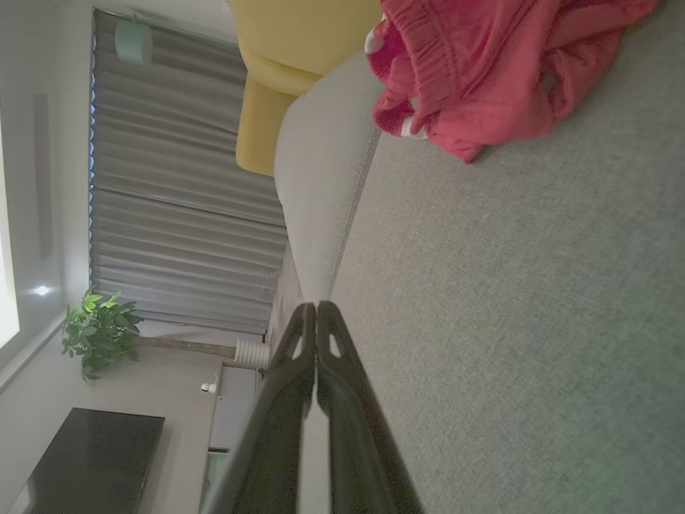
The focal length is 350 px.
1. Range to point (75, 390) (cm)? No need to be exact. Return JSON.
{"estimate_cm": 268}
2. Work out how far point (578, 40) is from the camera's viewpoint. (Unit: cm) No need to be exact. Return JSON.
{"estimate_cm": 14}
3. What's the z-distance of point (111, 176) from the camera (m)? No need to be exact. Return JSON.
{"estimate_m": 3.32}
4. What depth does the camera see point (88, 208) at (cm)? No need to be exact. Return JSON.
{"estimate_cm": 335}
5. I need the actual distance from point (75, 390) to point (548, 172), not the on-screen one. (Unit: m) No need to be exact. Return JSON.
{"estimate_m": 3.63}
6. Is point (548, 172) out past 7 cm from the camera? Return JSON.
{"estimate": true}
